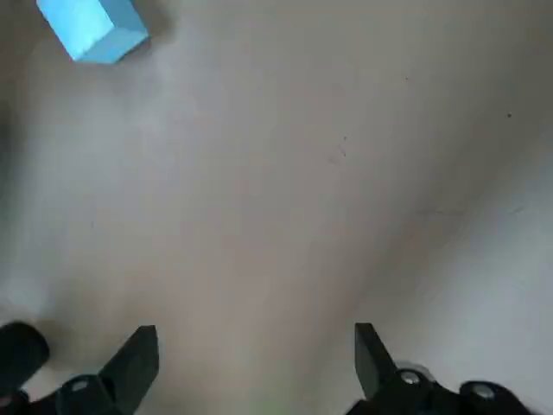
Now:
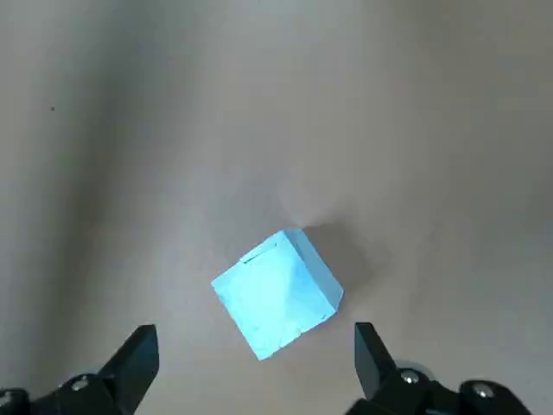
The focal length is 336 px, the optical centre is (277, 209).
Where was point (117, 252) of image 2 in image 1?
out of view
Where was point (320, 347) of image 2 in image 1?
[138, 79]
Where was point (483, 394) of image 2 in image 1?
on the gripper
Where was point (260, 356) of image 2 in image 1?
[74, 59]
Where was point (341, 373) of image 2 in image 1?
[151, 97]
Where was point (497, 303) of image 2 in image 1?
[242, 50]
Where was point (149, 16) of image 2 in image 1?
out of view
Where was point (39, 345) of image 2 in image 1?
out of view
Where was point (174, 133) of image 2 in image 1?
out of view
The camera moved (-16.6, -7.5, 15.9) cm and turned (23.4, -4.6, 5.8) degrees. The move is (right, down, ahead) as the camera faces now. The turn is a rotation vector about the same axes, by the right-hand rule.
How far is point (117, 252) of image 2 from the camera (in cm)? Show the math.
Match in image 1: out of view, so can't triangulate
Depth by eye ≈ 31.1 cm
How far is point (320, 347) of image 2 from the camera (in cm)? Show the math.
Match in image 1: (138, 79)
Lens distortion: small
Corrected for the turn = (138, 79) rotated by (-23.4, 4.6, -5.8) degrees = (171, 235)
Parallax in x = 171 - 320 = -149 px
Pixels from centre = 171 - 277 = -106 px
Depth = (focal length · move right - pixels from centre · move ahead) / parallax = (336 · (-16.6) - (-106) · 15.9) / (-149) = (-5577.6 - (-1685.4)) / (-149) = -3892.2 / (-149) = 26.1 cm
